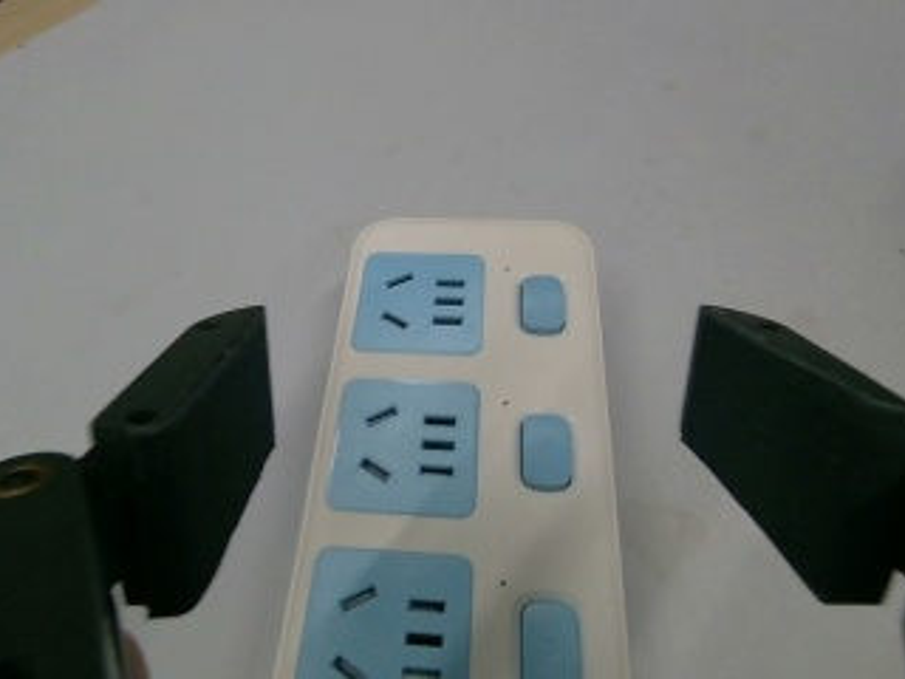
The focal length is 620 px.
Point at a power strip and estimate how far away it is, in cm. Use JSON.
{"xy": [459, 570], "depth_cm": 13.0}
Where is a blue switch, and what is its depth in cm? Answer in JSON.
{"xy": [541, 289], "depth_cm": 16.5}
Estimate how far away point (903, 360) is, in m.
0.180
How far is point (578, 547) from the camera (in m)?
0.131
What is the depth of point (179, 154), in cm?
24.9
